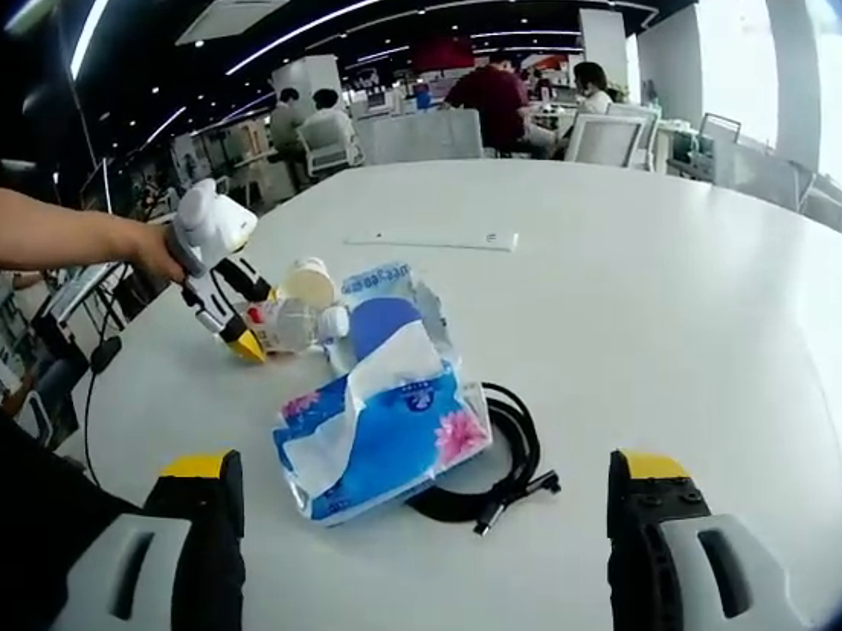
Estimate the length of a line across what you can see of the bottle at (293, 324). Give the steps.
Physical size: about 5.9 cm
Opposite edges: (292, 298), (296, 352)
Size in pixels = sqrt((296 - 292)^2 + (352 - 298)^2) = 54 px
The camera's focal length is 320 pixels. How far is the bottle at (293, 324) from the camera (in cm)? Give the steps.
Depth = focal length * physical size / size in pixels = 320 * 5.9 / 54 = 35.0 cm
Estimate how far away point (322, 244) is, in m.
0.591
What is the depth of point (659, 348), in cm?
26.8
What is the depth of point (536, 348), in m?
0.304
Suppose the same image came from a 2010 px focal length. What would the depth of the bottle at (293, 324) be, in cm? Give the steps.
Depth = focal length * physical size / size in pixels = 2010 * 5.9 / 54 = 219.6 cm
